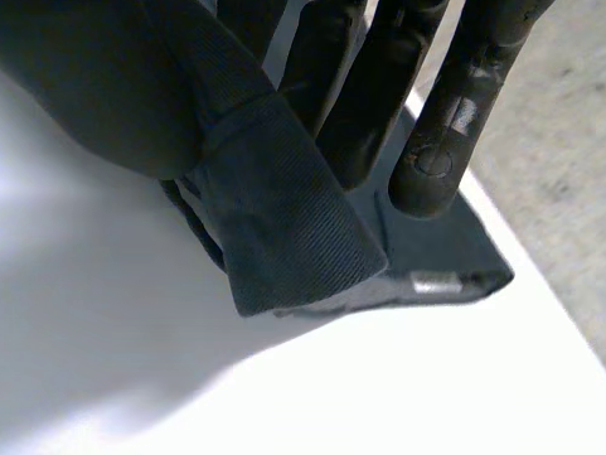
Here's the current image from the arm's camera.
**So how far away from us is point (353, 444) in this picture?
(A) 8.9 inches
(B) 2.1 inches
(C) 4.3 inches
(D) 1.0 inches**
(A) 8.9 inches

**Distance of point (556, 109) from the lens?
(A) 4.9 inches
(B) 8.2 inches
(C) 13.8 inches
(D) 23.3 inches**
(D) 23.3 inches

**Find the real distance, not the image one, between point (542, 347) and point (556, 109).
(A) 11.1 inches
(B) 22.0 inches
(C) 15.6 inches**
(A) 11.1 inches

**Give me the range from the camera to point (599, 116).
(A) 14.2 inches
(B) 9.0 inches
(C) 22.5 inches
(D) 5.7 inches**
(C) 22.5 inches

**Please report the distance between the lens and point (339, 366).
(A) 9.7 inches
(B) 33.6 inches
(C) 22.2 inches
(D) 14.7 inches**
(A) 9.7 inches

**Can you tell me which is farther away, point (542, 347) or point (145, 454)?
(A) point (145, 454)
(B) point (542, 347)**
(B) point (542, 347)

